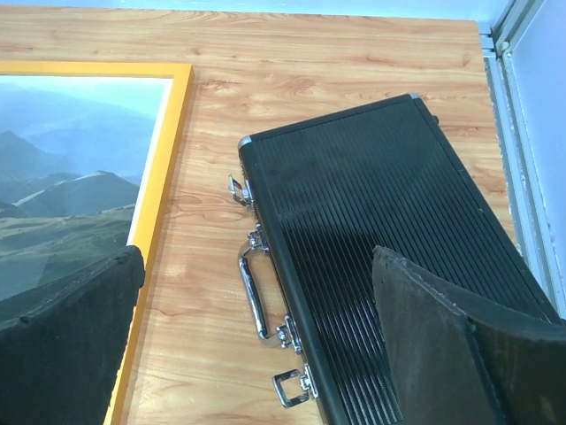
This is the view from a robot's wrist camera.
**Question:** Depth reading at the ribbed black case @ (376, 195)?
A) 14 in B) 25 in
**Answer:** A

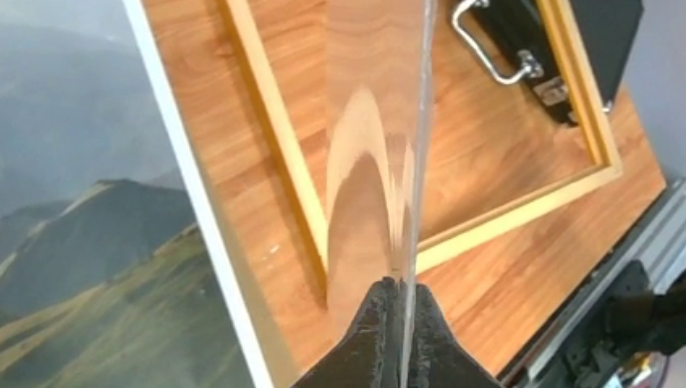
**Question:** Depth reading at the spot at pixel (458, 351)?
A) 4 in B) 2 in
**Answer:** A

